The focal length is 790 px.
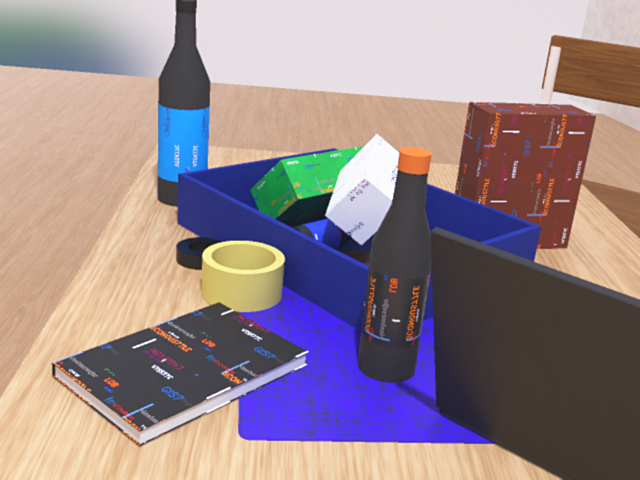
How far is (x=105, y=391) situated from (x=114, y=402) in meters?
0.020

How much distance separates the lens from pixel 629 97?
2.159 metres

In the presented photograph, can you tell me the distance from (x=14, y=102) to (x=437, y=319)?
4.238 m

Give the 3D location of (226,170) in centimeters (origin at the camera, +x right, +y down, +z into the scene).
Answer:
(-13.7, -10.1, 115.2)

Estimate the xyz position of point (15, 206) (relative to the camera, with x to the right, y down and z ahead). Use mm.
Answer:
(-1146, -126, 2970)

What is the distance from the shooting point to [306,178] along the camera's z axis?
1.098 meters

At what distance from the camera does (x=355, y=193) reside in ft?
3.144

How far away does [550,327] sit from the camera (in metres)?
0.595

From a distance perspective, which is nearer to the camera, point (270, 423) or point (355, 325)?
point (270, 423)

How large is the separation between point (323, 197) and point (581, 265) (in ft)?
1.244

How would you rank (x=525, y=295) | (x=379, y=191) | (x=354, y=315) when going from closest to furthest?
1. (x=525, y=295)
2. (x=354, y=315)
3. (x=379, y=191)

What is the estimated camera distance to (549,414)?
0.644m

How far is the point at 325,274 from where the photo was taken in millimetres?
910

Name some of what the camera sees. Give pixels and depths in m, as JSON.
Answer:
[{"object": "box", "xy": [527, 163], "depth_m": 1.104}]

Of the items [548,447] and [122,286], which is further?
[122,286]

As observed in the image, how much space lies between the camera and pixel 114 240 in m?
1.063

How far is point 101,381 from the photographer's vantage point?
0.720 metres

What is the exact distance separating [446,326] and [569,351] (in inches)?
4.49
